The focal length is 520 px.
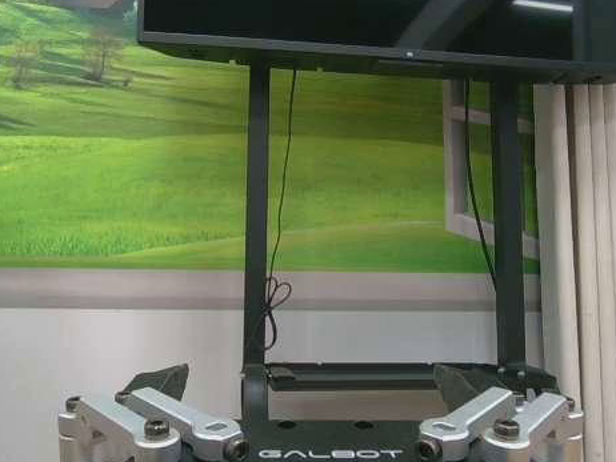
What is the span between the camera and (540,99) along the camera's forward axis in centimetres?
116.9

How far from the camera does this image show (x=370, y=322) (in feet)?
3.72

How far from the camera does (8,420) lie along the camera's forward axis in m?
1.02

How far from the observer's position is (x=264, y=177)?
1.01m

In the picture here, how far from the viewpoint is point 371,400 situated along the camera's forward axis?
108.9 cm

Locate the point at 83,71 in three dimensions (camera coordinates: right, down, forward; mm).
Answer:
(-497, -352, 1141)

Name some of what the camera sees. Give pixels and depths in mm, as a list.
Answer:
- black TV stand (256, 253): 986 mm

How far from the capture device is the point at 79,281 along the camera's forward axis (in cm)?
107.5

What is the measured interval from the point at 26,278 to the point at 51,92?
411 millimetres

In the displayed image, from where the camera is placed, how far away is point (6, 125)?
3.621 ft

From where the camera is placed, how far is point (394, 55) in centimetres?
96.2

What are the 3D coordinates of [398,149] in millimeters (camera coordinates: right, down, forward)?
(201, -182, 1196)

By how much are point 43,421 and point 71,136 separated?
1.990 feet

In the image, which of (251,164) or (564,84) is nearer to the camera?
(251,164)

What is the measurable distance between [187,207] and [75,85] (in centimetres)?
36.6

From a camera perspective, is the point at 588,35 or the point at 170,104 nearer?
the point at 588,35

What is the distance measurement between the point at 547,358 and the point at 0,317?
3.777 feet

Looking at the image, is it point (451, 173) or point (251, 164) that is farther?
point (451, 173)
